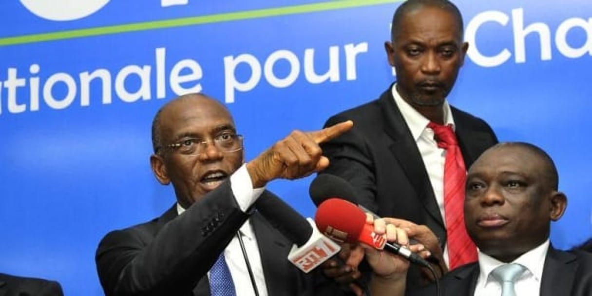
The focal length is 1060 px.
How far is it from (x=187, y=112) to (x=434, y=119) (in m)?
0.80

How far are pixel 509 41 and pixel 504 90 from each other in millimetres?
178

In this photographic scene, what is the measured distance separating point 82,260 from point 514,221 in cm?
197

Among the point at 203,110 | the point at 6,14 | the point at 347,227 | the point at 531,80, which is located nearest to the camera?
the point at 347,227

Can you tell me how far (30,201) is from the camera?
4.33 metres

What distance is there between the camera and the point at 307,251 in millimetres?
2461

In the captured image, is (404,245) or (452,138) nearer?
(404,245)

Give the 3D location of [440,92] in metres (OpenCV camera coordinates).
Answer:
(0.45, -0.17, 3.27)

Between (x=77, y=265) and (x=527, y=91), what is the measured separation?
6.11 feet

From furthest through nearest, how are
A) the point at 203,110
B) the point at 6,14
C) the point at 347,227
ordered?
1. the point at 6,14
2. the point at 203,110
3. the point at 347,227

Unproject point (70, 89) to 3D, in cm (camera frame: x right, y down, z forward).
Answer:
(-92, -24, 433)

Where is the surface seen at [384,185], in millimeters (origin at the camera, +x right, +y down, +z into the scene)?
(262, 111, 3139)

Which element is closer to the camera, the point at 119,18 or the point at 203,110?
the point at 203,110

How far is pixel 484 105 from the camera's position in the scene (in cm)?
386

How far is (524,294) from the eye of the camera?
8.92ft

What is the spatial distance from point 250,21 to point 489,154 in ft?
4.79

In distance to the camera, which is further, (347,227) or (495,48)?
(495,48)

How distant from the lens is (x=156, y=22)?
4.27m

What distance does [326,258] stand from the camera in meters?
2.48

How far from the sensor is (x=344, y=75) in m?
4.00

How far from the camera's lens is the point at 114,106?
4.27 meters

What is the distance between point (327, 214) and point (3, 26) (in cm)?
262

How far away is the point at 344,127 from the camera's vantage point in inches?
93.1
